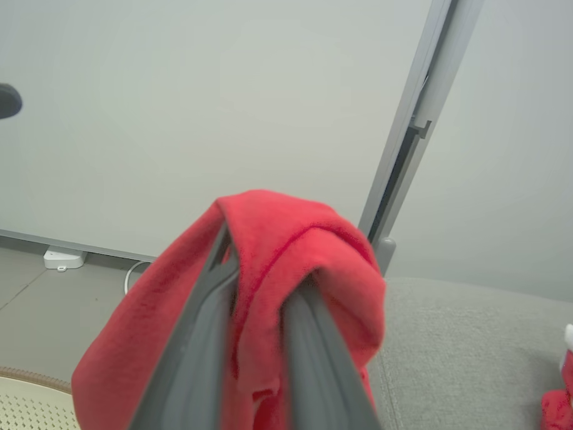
### Tell me: the point at (535, 368) or the point at (122, 125), which is nearer the camera? Tell me briefly.
Going with the point at (535, 368).

### Tell me whether the point at (466, 244) is closer to the camera than the point at (98, 107).
no

### The point at (521, 91) is how far from the camera? Tell me briefly.
About 54.7 centimetres.

### Let me know the depth of the point at (265, 57). Answer in a sentence.
That's 52.9 centimetres.

### Find the depth of the point at (401, 243). Answer in a sentence.
I'd say 71.0 centimetres.

### What's the as-the-crow-flies distance from the point at (521, 91) to the point at (401, 243)? Tell me briefly.
Close to 35.4 centimetres.

